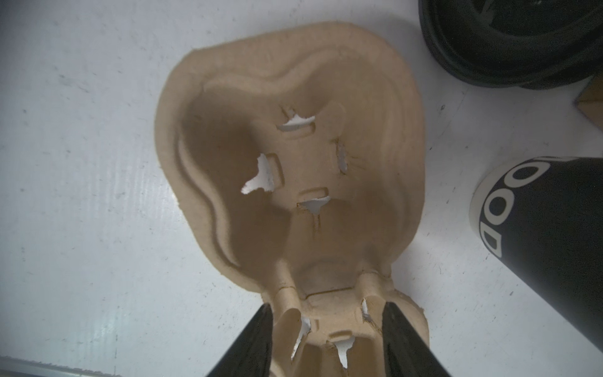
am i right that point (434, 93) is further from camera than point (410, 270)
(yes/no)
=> no
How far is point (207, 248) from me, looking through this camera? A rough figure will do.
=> around 9 centimetres
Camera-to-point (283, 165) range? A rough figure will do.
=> around 12 centimetres
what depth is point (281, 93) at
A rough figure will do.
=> around 8 centimetres
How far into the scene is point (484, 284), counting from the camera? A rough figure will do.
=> around 16 centimetres
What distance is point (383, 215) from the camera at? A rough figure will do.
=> around 10 centimetres
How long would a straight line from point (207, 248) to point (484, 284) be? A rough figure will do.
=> around 19 centimetres
